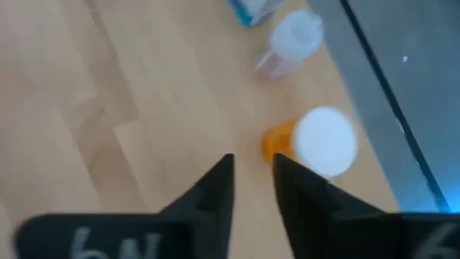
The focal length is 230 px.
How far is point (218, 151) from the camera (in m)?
0.196
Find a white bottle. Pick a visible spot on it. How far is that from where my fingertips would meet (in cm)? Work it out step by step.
Where the fingertips would meet: pixel (251, 167), depth: about 10.9 cm
White bottle: pixel (296, 37), depth: about 15.7 cm
Ahead = object depth - fingertip depth = 15.7 - 10.9 = 4.8 cm
Right of the fingertips: about 3.5 cm
Down from the fingertips: about -8.0 cm
Straight-line distance = sqrt(ahead^2 + right^2 + down^2) = sqrt(4.8^2 + 3.5^2 + (-8.0)^2) = 10.0 cm
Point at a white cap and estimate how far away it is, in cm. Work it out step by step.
Location: (325, 139)
Edges: (297, 123), (354, 158)
Size in the image = sqrt((354 - 297)^2 + (158 - 123)^2) = 67 px
True size: about 4.6 cm
Depth = focal length * true size / size in the image = 230 * 4.6 / 67 = 15.8 cm
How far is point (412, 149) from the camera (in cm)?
147.1
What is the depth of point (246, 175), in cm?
19.9
